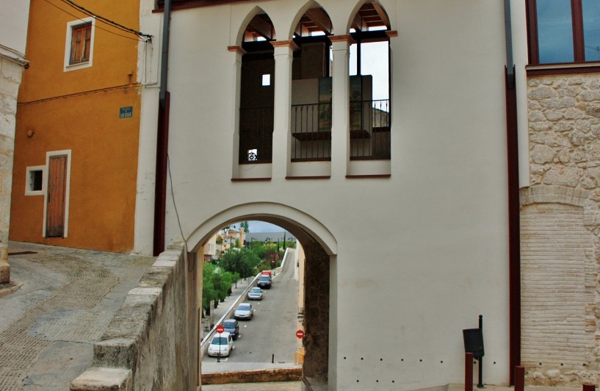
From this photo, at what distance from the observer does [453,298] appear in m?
9.80

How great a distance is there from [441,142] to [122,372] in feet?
20.2

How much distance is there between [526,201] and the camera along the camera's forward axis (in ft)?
31.8

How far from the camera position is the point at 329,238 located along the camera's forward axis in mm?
10371

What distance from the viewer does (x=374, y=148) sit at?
12703 mm

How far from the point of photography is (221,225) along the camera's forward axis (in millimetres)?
11026

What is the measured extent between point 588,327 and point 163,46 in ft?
26.3

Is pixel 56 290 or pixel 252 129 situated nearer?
pixel 56 290

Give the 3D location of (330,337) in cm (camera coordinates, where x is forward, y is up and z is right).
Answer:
(1020, -216, 46)

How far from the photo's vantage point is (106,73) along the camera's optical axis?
483 inches

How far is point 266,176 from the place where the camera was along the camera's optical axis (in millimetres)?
11144

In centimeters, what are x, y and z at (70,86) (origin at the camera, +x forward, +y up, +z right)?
(1280, 211, -444)

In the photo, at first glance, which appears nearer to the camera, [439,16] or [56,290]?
[56,290]

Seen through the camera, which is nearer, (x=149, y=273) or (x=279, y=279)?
(x=149, y=273)

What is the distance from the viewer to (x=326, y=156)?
12686 mm

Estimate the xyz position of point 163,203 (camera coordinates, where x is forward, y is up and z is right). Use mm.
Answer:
(11278, -143, -2313)

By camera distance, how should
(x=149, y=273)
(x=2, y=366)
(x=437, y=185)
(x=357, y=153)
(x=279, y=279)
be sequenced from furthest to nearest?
(x=279, y=279), (x=357, y=153), (x=437, y=185), (x=149, y=273), (x=2, y=366)

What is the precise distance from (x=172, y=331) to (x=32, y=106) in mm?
6837

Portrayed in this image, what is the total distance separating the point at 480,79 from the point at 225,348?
28.0 metres

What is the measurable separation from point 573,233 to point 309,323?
284 inches

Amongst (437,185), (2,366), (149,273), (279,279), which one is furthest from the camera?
(279,279)

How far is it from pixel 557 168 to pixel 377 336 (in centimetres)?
354

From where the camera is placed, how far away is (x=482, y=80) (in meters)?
10.1
